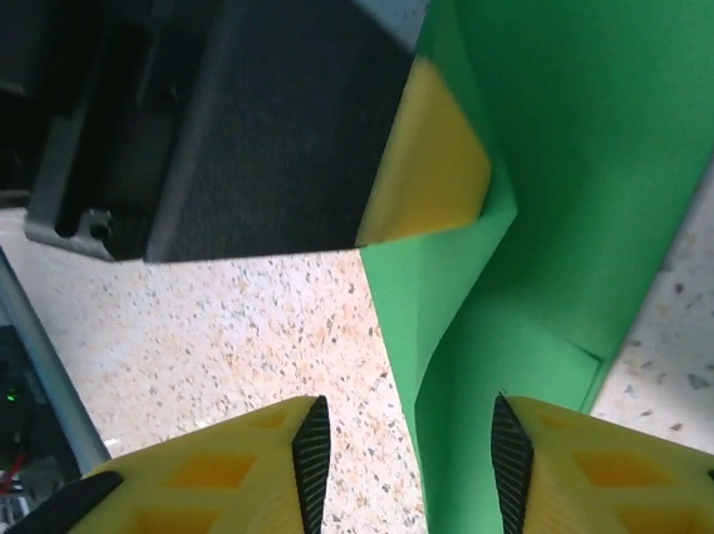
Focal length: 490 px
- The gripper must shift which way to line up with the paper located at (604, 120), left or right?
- I'd say right.
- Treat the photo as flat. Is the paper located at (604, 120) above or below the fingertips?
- The paper located at (604, 120) appears above the fingertips in the photo.
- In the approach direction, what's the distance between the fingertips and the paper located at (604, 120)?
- Still 2.2 in.
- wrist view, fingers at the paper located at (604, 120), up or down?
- That's a move up.
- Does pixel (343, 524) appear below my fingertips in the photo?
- Yes.
